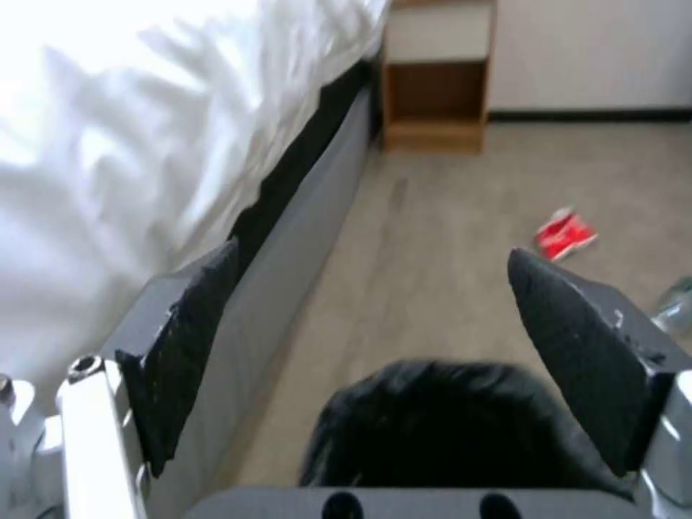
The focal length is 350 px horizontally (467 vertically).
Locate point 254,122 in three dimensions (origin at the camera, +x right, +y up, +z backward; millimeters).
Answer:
(-122, 138, -478)

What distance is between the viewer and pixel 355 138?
1201 mm

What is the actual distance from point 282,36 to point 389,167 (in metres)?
0.851

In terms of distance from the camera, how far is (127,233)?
0.989 feet

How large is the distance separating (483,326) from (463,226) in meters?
0.339

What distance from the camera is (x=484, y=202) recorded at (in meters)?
1.149

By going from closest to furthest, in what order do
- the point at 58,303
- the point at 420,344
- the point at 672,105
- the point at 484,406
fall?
the point at 58,303
the point at 484,406
the point at 420,344
the point at 672,105

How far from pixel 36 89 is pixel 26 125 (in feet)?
0.078

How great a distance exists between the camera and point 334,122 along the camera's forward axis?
1.084 m

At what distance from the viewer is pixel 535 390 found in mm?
303

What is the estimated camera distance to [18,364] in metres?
0.229

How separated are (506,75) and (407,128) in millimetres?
511

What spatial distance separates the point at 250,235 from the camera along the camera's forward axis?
0.617 m

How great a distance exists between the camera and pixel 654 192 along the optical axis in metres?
1.116

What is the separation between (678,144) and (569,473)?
5.301 ft

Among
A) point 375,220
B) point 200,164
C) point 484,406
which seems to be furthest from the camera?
point 375,220

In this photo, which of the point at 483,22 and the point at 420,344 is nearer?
the point at 420,344

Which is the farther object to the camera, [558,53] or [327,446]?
[558,53]

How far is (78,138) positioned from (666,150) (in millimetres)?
1784

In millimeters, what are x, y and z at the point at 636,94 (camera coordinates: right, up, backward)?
(1229, 512, -1456)

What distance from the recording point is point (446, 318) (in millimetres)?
800

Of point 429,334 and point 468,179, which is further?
point 468,179

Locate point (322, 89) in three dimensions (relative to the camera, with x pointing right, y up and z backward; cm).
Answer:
(-6.0, 35.0, -97.4)
